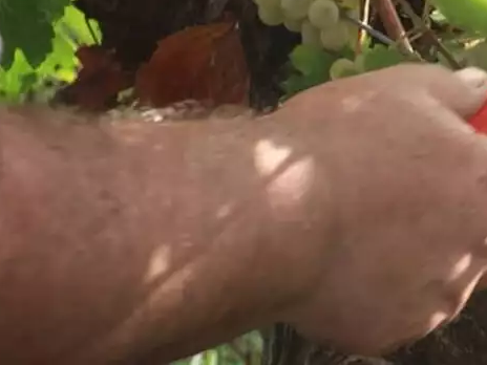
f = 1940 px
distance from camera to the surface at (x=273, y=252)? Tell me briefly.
92 cm, roughly.

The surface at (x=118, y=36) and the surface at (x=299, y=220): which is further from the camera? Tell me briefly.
Probably the surface at (x=118, y=36).

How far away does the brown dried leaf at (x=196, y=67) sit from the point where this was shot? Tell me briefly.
Close to 124 cm.

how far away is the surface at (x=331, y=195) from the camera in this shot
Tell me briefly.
94 cm, roughly.

